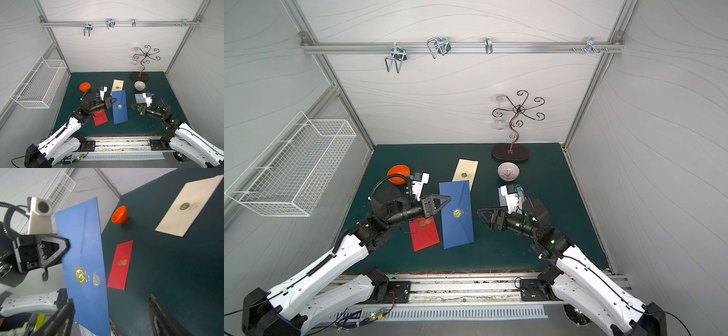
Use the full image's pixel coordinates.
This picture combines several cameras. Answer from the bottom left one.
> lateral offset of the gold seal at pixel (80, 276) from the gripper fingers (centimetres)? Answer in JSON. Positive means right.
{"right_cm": -5.4}
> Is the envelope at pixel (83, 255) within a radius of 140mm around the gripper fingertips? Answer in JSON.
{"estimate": true}
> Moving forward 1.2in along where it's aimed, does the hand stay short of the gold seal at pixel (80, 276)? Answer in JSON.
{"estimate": true}
